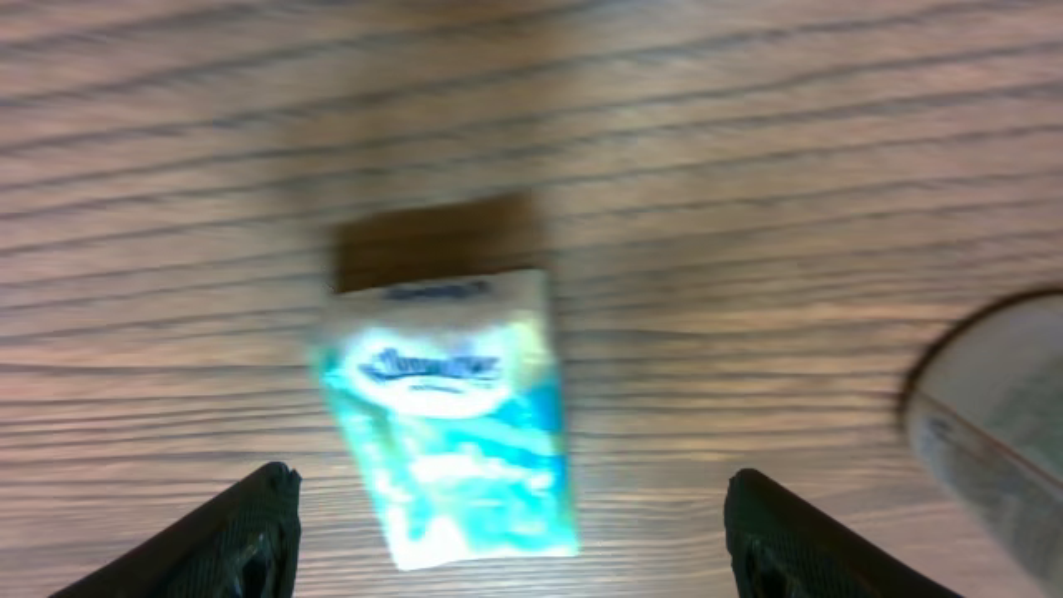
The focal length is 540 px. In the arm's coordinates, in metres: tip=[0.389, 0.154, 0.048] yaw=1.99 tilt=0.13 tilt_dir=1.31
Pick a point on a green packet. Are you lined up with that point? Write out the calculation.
Green packet: pixel (434, 356)
Spot straight below the gripper: (514, 399)
Offset right in the picture: about -0.016 m
Offset up in the picture: about 0.011 m
Picture right, in the arm's axes = (cos(yaw), sin(yaw)) = (cos(1.99), sin(1.99)) = (-0.407, 0.913)
Picture up, in the arm's axes = (-sin(yaw), cos(yaw)) = (-0.913, -0.407)
Move = offset right * picture right + offset up * picture up = -0.016 * (-0.407, 0.913) + 0.011 * (-0.913, -0.407) = (-0.004, -0.019) m
Goal = tip + move = (0.389, 0.154) + (-0.004, -0.019) = (0.385, 0.135) m
Distance to move = sqrt((-0.004)^2 + (-0.019)^2) = 0.019 m
Lined up (within 0.02 m)? 0.019 < 0.02, so yes
